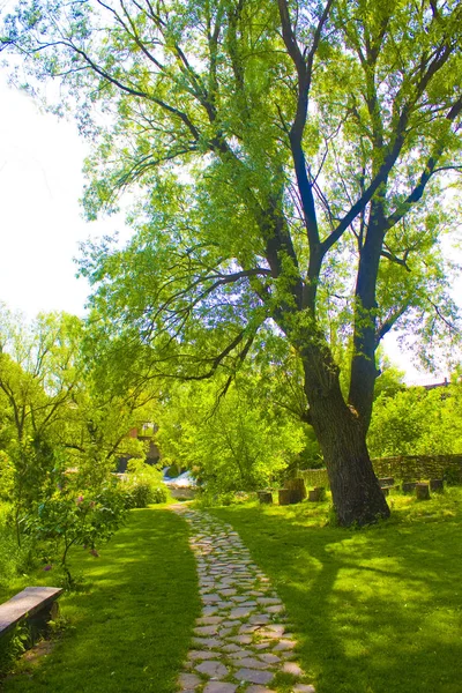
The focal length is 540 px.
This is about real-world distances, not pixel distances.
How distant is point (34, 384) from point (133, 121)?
39.0ft

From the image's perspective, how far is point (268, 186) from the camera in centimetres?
895

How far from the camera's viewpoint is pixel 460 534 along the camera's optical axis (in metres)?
9.10

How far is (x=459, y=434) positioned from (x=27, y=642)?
21.3 metres

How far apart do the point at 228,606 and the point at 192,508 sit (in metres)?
12.8

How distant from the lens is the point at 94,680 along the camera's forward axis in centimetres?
402

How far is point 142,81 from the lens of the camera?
39.7ft

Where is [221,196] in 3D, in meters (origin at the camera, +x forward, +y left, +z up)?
(9.10, 0.17, 2.52)

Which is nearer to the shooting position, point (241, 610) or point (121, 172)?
point (241, 610)

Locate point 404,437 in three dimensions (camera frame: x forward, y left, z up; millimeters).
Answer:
(21516, -6916, -3608)

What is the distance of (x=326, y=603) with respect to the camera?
5.77 metres

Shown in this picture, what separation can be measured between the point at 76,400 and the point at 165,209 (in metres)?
13.0

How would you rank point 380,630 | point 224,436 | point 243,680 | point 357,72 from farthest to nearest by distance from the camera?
point 224,436 → point 357,72 → point 380,630 → point 243,680

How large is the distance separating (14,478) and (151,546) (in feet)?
10.4

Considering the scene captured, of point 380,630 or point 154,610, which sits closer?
point 380,630

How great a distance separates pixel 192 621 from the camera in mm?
5402

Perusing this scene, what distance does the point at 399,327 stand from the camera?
1288 cm

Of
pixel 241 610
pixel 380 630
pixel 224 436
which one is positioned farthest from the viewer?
pixel 224 436

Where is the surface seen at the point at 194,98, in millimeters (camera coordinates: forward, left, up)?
(12211, 822, 5595)

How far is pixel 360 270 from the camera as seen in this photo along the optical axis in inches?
449

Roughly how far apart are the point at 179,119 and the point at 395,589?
10597 millimetres

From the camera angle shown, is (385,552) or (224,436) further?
(224,436)

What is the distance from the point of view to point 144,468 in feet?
78.4
